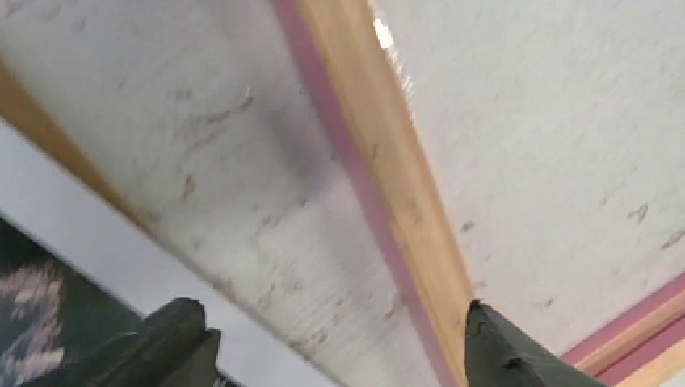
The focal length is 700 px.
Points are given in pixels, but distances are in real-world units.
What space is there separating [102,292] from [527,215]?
129mm

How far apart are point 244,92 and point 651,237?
0.160 m

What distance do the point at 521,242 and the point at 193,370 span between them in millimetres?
131

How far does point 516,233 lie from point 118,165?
0.405ft

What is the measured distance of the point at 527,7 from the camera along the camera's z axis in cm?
19.5

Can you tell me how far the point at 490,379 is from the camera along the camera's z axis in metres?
0.111

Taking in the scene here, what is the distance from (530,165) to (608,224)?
0.146 feet

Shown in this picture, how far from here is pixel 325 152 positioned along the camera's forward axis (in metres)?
0.186

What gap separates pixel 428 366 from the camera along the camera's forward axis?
22.7cm

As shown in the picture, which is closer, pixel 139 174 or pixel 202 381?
pixel 202 381

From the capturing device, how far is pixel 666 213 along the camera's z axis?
0.247 meters

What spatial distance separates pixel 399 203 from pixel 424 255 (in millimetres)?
17

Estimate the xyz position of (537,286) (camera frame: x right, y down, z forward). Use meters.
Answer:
(0.066, 0.032, 0.235)

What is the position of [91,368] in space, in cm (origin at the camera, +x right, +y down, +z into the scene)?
(-3.6, 2.5, 10.0)

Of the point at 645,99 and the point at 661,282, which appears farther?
the point at 661,282

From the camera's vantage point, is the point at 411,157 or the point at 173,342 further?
the point at 411,157

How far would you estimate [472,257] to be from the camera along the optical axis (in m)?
0.219

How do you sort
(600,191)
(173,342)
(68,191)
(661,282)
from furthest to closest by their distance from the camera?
(661,282) → (600,191) → (68,191) → (173,342)

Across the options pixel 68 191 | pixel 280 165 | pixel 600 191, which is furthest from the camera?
pixel 600 191

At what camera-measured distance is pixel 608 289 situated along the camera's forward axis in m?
0.249

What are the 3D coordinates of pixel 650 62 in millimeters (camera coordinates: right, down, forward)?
(97, -41, 219)

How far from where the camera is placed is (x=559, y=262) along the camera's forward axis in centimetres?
23.5

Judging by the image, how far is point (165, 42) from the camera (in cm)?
16.1
